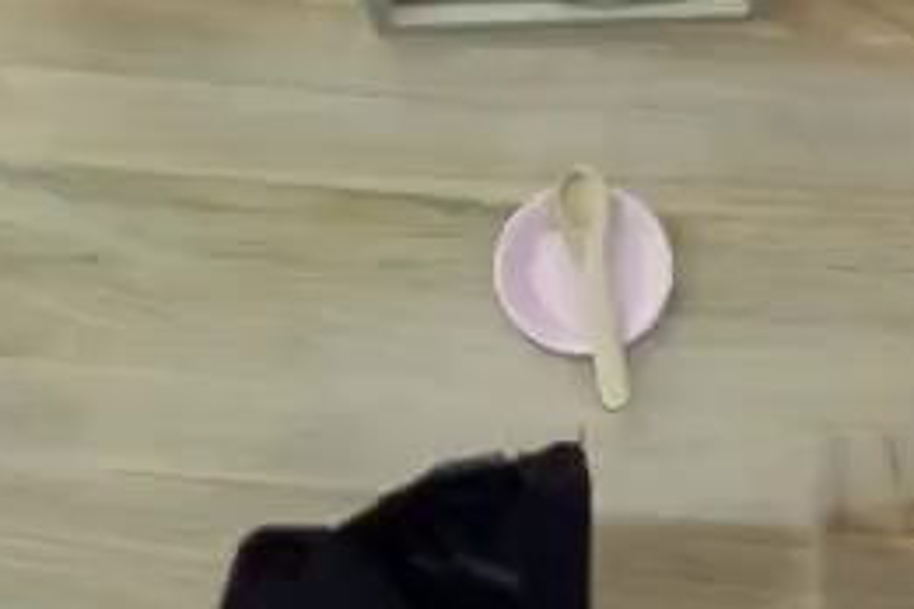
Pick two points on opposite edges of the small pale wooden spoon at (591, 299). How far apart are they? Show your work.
Actual size ~ 10.6 cm
Edge pixels: (579, 169), (602, 402)
Size in pixels = sqrt((602 - 579)**2 + (402 - 169)**2) = 234 px
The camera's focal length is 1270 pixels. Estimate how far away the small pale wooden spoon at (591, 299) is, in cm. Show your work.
Distance from the camera = focal length * actual size / size in pixels = 1270 * 10.6 / 234 = 57.5 cm
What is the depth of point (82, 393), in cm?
56.4
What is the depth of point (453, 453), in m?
0.560
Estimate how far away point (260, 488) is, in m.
0.558
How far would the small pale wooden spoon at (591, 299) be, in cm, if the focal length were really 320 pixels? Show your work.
Distance from the camera = focal length * actual size / size in pixels = 320 * 10.6 / 234 = 14.5 cm
